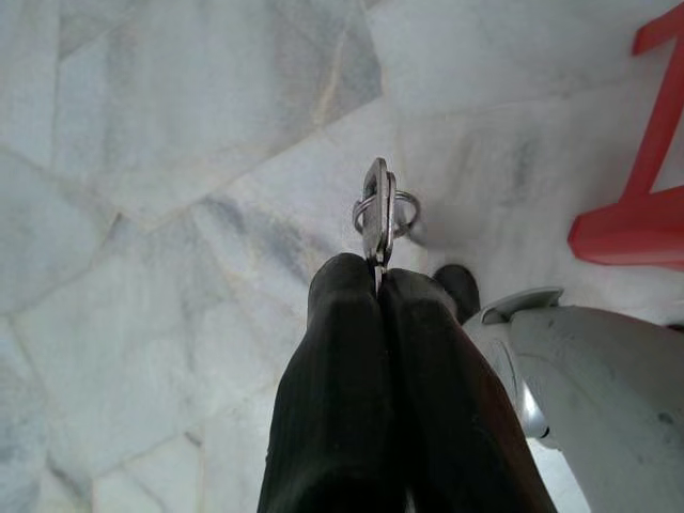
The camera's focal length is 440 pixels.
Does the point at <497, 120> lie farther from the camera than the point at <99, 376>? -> no
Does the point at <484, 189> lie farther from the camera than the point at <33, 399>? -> no
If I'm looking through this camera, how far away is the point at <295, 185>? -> 66.7 centimetres
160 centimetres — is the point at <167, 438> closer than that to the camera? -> yes
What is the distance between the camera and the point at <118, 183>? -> 71.3 centimetres
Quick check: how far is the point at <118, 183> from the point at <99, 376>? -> 32.8 centimetres
